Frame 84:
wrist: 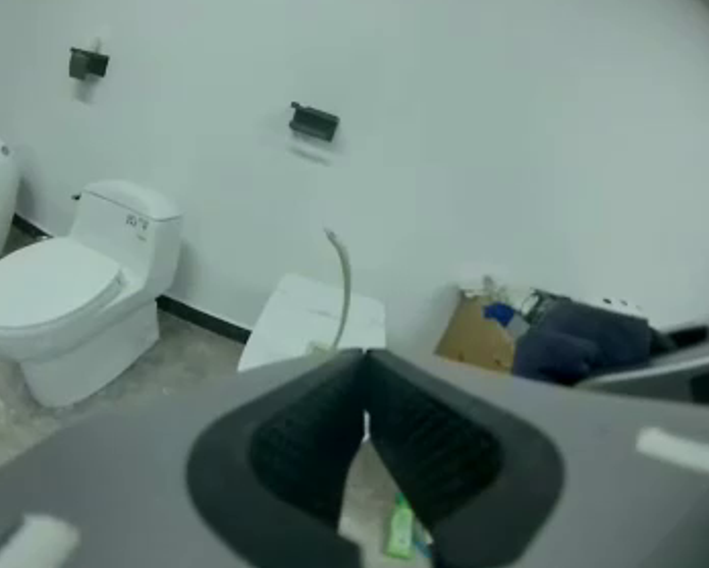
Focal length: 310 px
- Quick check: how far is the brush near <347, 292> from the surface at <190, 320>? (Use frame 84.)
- About 120.3 cm.
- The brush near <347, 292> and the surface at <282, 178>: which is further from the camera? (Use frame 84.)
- The surface at <282, 178>.
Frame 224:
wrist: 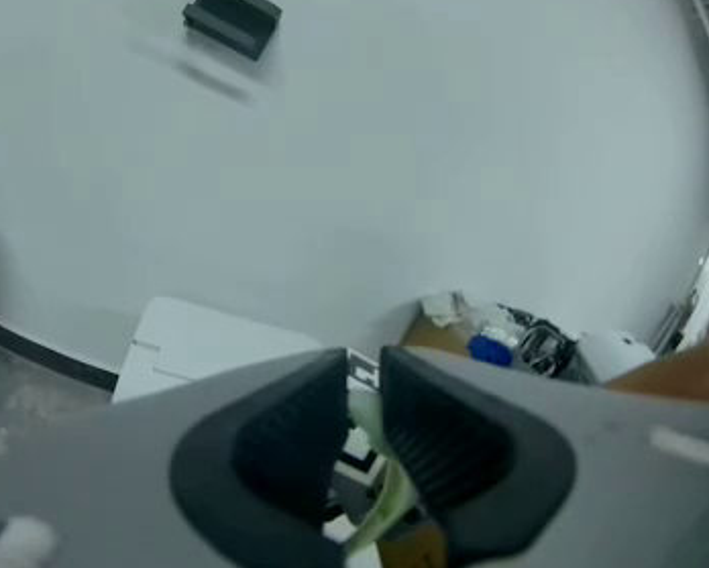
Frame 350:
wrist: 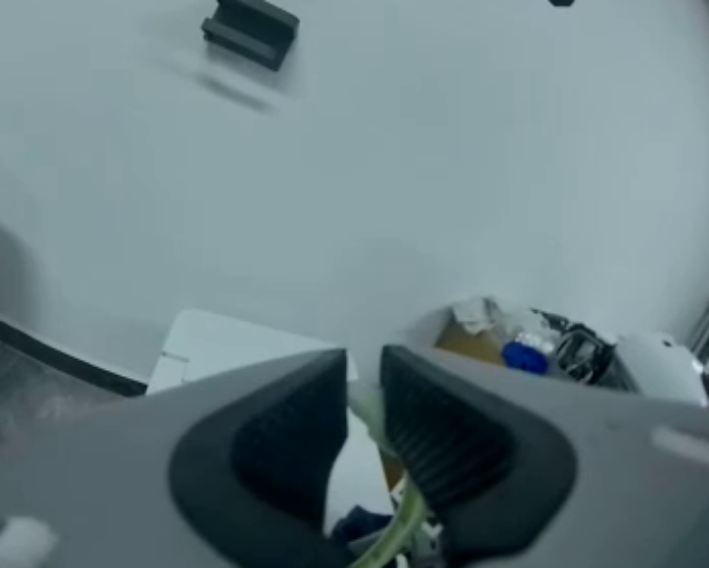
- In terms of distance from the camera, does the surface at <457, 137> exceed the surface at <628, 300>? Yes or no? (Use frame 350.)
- No.
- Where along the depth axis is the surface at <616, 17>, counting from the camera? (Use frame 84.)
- About 73.9 cm.
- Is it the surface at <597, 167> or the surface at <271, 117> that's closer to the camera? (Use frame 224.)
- The surface at <271, 117>.
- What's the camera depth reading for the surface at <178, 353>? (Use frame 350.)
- About 53.4 cm.
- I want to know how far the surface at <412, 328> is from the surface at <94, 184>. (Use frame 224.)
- About 96.5 cm.
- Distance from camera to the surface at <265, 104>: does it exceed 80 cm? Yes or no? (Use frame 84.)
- Yes.
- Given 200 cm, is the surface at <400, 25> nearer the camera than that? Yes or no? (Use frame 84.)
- Yes.
